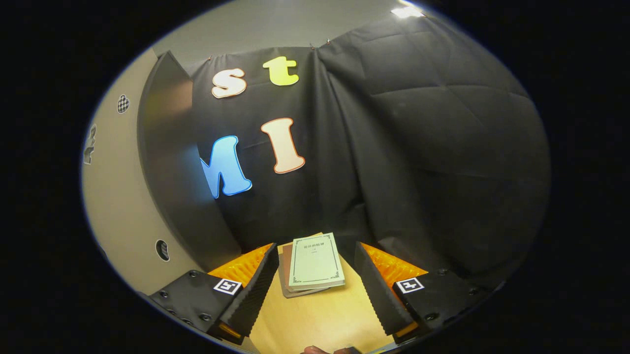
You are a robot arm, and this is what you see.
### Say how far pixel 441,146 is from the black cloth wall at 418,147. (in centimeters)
approx. 9.9 centimetres

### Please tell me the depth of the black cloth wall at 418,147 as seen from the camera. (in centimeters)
approx. 48.7 centimetres

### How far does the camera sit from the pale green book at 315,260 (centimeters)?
approx. 44.6 centimetres

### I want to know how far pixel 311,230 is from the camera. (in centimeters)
approx. 87.8 centimetres

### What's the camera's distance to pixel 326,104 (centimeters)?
approx. 77.9 centimetres

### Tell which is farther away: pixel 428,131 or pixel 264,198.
pixel 264,198

